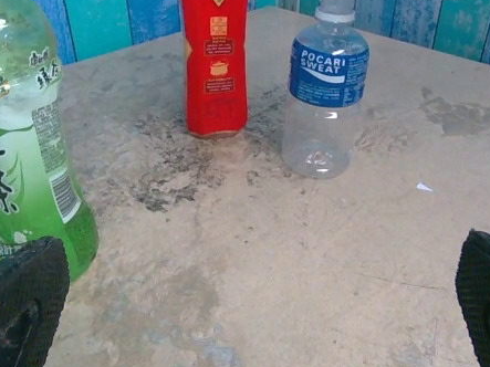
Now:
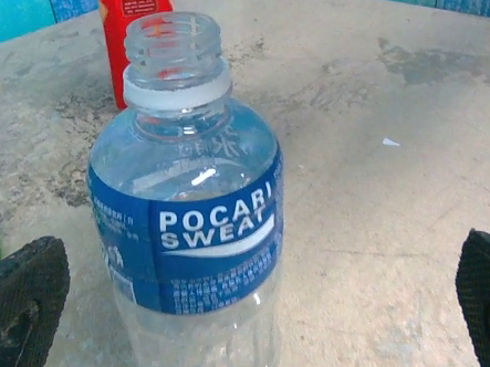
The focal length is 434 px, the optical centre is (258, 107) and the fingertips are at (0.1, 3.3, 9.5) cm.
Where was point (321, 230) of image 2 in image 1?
[356, 256]
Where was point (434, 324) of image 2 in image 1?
[446, 347]
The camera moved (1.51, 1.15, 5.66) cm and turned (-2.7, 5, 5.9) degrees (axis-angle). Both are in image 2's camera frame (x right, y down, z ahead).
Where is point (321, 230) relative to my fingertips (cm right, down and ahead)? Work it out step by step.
Same point in image 1: (356, 256)
Lens distortion: small
Without the rotation = (356, 256) rotated by (2.7, -5, -5.9) degrees = (329, 223)
Shift in x = 329 − 321 = 8 px, too small to triangulate
Depth ≈ 26.1 cm
Right of the camera = (x − centre x) × depth ÷ focal length = (321 − 258) × 26.1 ÷ 434 = 3.8 cm
Down from the camera = (y − centre y) × depth ÷ focal length = (230 − 107) × 26.1 ÷ 434 = 7.4 cm
Offset = (right, down, depth) − fingertips = (3.8, 7.4, 26.1) − (0.1, 3.3, 9.5) = (3.7, 4.1, 16.6) cm
Between the fingers? no
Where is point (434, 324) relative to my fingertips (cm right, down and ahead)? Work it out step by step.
Same point in image 1: (446, 347)
Lens distortion: small
Without the rotation = (446, 347) rotated by (2.7, -5, -5.9) degrees = (420, 296)
Shift in y = 296 − 324 = -28 px
Pixels from centre = 296 − 107 = 189 px
Depth = (focal length × move down − pixels from centre × move ahead) ÷ shift = (434 × 1.15 − 189 × 5.66) ÷ (-28) = (499.1 − 1069.74) ÷ (-28) = -570.64 ÷ (-28) = 20.4 cm
Right of the camera ≈ 8.4 cm
Down from the camera ≈ 10.3 cm
Offset = (right, down, depth) − fingertips = (8.4, 10.3, 20.4) − (0.1, 3.3, 9.5) = (8.3, 7.0, 10.9) cm
Between the fingers? no
